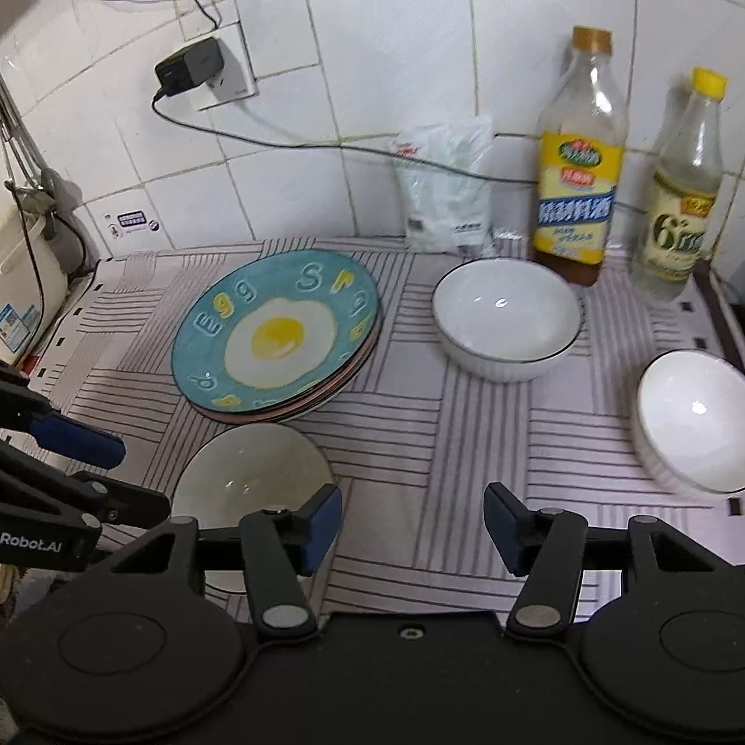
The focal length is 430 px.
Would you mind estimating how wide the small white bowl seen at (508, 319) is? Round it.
around 12 cm
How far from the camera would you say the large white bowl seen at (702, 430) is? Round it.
around 28 cm
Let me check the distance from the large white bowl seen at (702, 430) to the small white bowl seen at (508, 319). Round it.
around 19 cm
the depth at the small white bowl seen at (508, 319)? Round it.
around 36 cm
